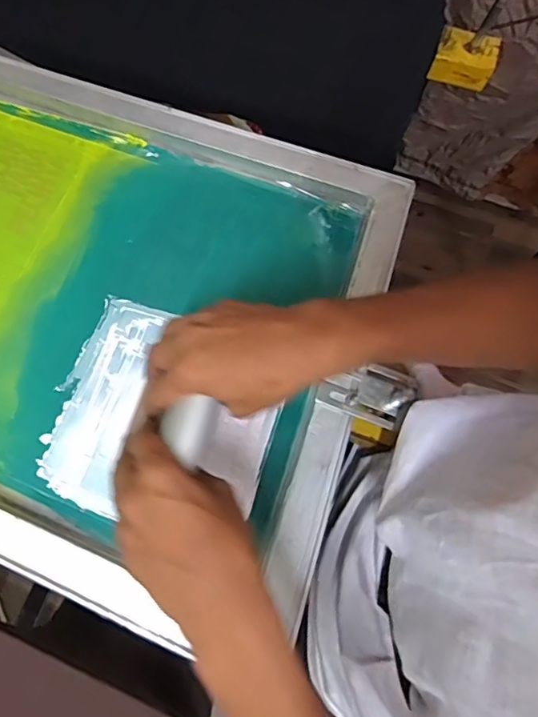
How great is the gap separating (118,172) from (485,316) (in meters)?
0.39

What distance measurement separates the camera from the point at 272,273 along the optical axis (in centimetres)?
54.2

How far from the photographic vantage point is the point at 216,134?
0.54 metres

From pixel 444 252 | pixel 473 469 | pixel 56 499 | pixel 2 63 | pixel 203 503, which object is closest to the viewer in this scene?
pixel 203 503

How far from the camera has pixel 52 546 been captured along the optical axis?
43.4cm

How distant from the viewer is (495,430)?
1.407 ft

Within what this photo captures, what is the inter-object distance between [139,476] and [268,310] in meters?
0.14

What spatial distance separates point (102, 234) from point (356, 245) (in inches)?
10.27

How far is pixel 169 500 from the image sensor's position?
1.060 ft

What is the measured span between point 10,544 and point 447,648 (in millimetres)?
315

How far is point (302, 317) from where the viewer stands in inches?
13.82

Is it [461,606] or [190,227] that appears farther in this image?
[190,227]

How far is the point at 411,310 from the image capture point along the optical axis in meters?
0.36

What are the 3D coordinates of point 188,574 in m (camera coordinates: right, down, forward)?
(-0.049, 0.113, 0.311)

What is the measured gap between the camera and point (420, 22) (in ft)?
2.42

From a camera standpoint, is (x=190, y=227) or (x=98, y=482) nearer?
(x=98, y=482)

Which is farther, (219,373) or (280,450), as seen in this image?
(280,450)

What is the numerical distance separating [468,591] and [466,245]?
137.6 cm

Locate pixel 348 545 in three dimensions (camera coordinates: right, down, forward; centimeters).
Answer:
(5.9, 15.3, 51.9)

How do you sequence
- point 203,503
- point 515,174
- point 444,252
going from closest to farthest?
point 203,503, point 515,174, point 444,252

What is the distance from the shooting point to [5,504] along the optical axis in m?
0.46

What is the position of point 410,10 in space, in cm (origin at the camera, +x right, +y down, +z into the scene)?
(19.6, -50.4, 72.5)

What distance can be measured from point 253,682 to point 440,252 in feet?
4.62
